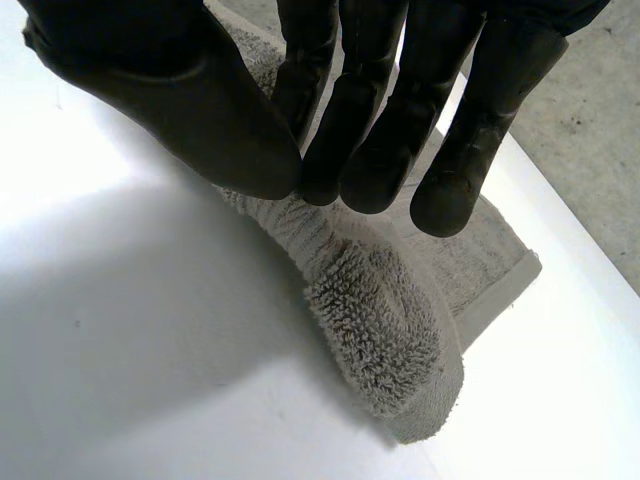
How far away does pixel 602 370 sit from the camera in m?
0.324

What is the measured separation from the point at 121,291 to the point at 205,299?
2.9cm

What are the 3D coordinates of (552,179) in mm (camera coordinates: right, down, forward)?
(356, -86, 590)

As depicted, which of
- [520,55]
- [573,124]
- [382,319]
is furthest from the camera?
[573,124]

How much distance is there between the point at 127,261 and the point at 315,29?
10.1 cm

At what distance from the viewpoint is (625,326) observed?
43.1 cm

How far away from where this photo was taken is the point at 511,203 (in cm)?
42.8

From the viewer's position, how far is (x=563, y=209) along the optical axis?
54.7 centimetres

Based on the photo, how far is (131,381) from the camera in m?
0.115

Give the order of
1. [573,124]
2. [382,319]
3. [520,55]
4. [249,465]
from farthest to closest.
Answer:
[573,124] → [382,319] → [249,465] → [520,55]

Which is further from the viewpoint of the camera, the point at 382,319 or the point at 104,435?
the point at 382,319

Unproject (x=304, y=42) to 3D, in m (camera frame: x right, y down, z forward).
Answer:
(-0.004, -0.067, 0.135)

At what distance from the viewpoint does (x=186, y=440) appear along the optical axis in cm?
11.5

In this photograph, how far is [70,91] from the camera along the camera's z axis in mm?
159

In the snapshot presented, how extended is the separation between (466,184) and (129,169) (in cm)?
12.5

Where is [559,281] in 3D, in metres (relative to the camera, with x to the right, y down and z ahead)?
(0.235, 0.043, 0.378)

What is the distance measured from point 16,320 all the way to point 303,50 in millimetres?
121

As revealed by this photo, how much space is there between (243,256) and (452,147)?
9.4 cm

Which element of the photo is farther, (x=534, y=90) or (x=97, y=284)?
(x=534, y=90)

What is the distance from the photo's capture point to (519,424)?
0.717 feet

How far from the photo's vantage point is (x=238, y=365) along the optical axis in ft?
0.451

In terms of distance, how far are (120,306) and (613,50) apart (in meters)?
0.657

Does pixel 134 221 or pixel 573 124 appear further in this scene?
pixel 573 124
